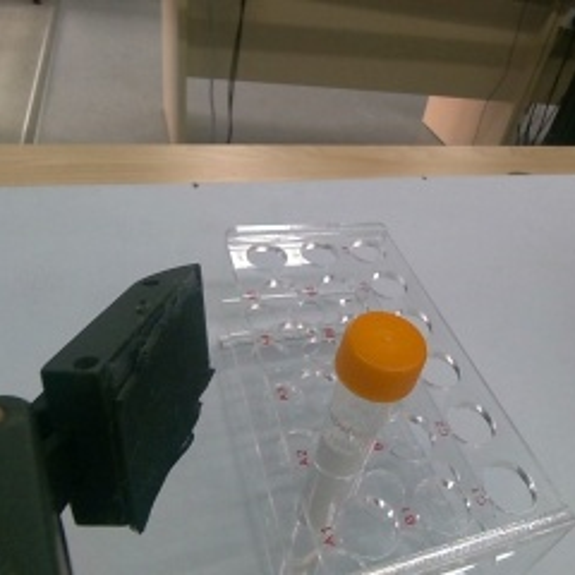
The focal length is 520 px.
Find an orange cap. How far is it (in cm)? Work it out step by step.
Location: (382, 348)
Edges: (361, 396), (399, 319)
Size in the image = √((399 - 361)² + (396 - 319)²) = 86 px
True size ≈ 2.1 cm
Depth = focal length × true size / size in the image = 520 × 2.1 / 86 = 12.7 cm
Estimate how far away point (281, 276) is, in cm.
21.7
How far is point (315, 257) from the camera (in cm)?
23.1
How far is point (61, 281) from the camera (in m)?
0.29
